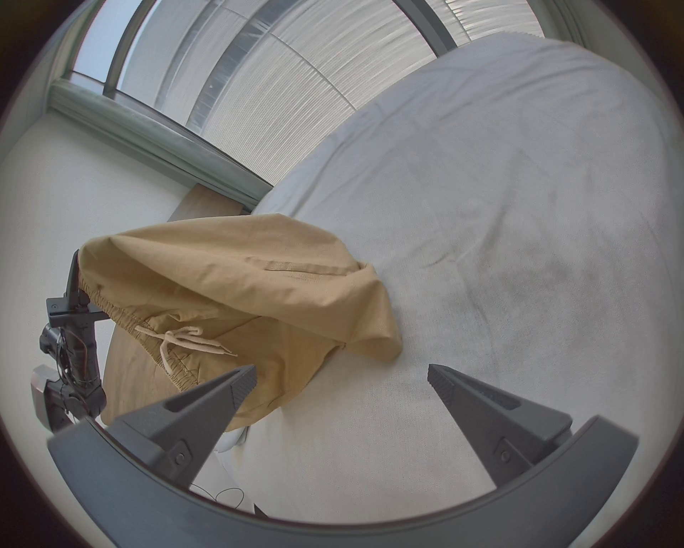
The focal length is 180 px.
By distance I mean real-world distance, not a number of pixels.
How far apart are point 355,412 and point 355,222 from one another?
1.012ft

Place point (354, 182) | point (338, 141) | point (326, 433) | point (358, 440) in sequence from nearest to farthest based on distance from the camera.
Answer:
point (358, 440)
point (326, 433)
point (354, 182)
point (338, 141)

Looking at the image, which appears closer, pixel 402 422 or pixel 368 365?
pixel 402 422

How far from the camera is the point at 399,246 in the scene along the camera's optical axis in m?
0.25

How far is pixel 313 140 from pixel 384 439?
1.32 m

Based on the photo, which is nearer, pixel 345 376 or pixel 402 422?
pixel 402 422

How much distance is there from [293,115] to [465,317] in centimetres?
125.7

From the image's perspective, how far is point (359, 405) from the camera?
0.20 metres

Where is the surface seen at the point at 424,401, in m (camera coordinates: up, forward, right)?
(-0.128, 0.152, 0.084)

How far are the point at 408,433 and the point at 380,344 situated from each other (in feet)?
0.34

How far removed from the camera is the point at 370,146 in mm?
439

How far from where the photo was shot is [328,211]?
1.423 ft

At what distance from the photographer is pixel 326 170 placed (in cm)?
57.2

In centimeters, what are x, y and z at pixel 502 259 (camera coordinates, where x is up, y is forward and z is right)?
(1.4, 14.8, 16.3)

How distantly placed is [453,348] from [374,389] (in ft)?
0.34

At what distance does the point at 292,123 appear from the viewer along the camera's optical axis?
0.90 metres

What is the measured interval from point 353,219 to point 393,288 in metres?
0.18

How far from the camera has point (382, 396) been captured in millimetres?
184

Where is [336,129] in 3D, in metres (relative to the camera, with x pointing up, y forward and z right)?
(0.711, 0.772, -0.020)

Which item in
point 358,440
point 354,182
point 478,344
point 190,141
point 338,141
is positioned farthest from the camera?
point 190,141

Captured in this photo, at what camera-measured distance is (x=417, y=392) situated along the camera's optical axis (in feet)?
0.53

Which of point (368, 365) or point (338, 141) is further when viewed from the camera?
point (338, 141)

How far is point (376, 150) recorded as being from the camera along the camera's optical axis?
409 millimetres
